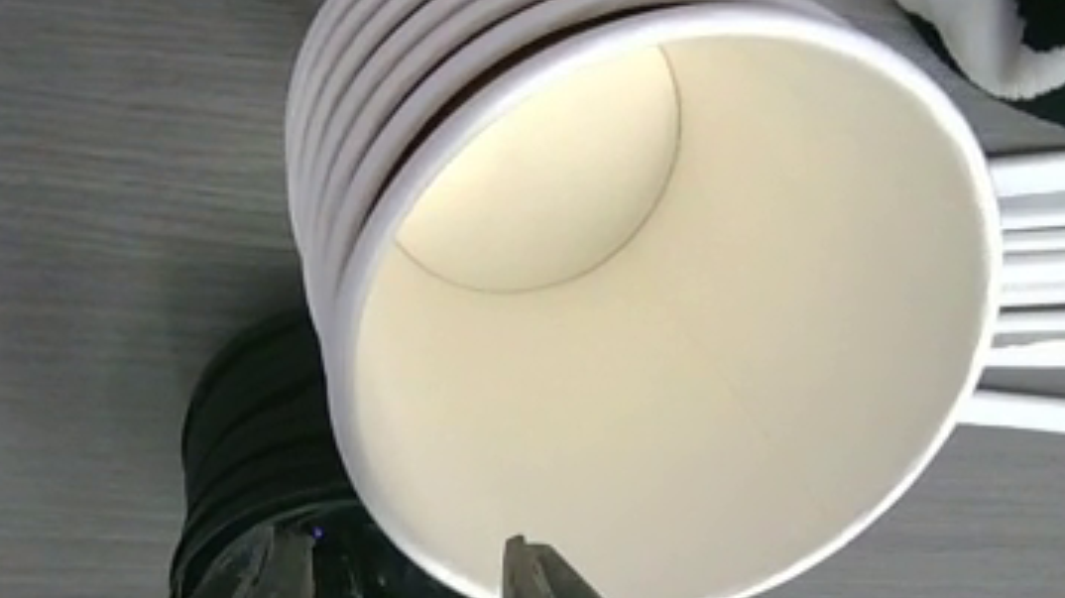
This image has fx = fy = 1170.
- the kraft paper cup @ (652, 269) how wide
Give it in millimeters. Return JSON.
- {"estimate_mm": 98}
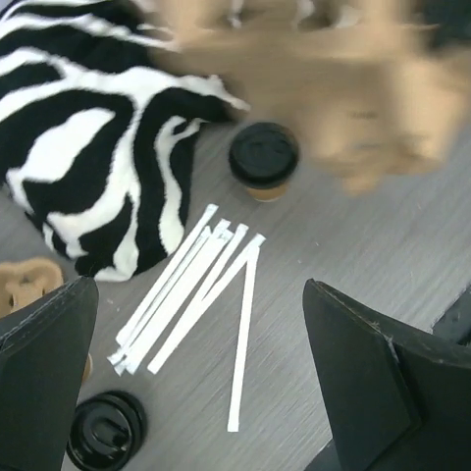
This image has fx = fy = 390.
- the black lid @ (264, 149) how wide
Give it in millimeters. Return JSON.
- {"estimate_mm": 82}
